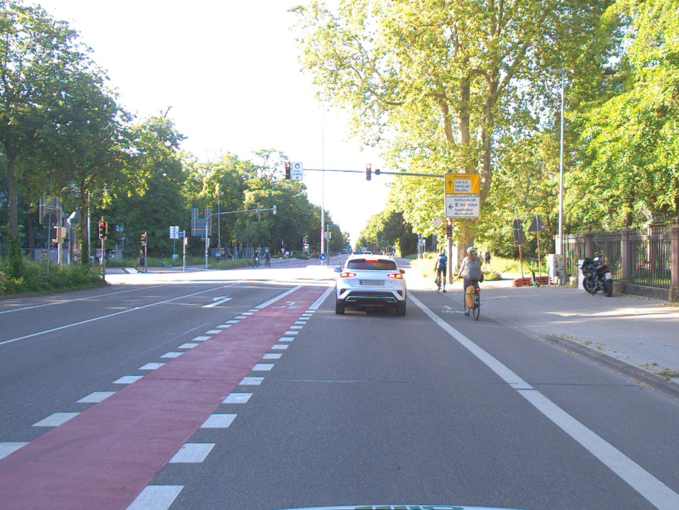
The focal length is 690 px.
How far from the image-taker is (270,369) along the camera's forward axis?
916 centimetres

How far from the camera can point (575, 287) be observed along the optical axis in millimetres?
25366

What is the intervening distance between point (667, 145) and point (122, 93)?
87.5 feet

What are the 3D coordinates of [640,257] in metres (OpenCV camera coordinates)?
(9.42, 0.08, 21.02)

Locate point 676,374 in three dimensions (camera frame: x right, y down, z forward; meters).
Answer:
(4.17, 1.41, 8.30)

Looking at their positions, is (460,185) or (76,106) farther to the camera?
(460,185)

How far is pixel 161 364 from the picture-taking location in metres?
9.55

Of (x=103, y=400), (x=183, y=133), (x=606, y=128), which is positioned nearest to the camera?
(x=103, y=400)

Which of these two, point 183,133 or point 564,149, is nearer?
point 564,149

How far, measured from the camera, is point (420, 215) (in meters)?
36.4

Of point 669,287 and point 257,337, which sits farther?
point 669,287

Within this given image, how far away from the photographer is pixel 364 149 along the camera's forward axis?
3740 cm

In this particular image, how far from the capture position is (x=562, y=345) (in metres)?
11.9

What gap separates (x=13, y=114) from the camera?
24580 millimetres

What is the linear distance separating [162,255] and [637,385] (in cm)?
7595

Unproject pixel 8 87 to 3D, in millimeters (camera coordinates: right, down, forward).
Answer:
(-12745, -6141, 27014)

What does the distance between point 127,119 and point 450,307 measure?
60.9 feet

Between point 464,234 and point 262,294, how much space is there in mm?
16779

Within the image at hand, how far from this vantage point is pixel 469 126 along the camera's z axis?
38.6 metres

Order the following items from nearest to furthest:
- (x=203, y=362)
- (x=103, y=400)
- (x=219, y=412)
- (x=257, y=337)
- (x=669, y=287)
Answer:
(x=219, y=412) → (x=103, y=400) → (x=203, y=362) → (x=257, y=337) → (x=669, y=287)

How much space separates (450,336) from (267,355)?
416 cm

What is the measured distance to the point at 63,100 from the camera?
25.6m

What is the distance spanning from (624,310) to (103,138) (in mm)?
25403
